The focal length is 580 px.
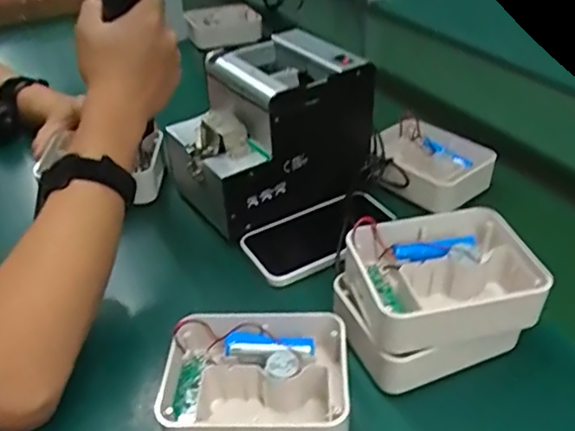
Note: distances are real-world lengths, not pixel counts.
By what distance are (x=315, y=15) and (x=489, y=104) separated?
0.43 m

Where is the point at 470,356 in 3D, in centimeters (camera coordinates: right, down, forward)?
(13.7, 10.5, 43.2)

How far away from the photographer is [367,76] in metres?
0.56

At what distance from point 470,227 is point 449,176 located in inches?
6.08

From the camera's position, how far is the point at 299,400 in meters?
0.42

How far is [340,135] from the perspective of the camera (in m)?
0.57

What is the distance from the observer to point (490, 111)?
4.128 feet

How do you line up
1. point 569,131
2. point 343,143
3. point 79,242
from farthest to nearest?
point 569,131
point 343,143
point 79,242

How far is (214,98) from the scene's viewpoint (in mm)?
608

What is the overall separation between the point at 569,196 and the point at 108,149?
0.51 m

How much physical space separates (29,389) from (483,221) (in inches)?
14.45

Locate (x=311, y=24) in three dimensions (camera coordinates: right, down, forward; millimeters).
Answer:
(48, -387, 1175)

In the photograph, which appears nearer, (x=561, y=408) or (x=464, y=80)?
(x=561, y=408)

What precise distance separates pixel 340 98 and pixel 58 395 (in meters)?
0.35

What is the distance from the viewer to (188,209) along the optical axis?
0.64m

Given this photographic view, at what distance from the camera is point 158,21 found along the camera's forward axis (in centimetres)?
49.6

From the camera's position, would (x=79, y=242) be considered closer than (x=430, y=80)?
Yes

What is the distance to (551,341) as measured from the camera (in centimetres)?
46.1

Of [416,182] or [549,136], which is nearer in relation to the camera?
[416,182]

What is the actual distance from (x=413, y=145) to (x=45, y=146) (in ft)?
1.37

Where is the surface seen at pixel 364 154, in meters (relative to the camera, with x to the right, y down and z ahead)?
(0.079, -0.063, 0.599)

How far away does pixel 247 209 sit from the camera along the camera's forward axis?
55.9cm

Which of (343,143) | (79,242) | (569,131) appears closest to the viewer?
(79,242)
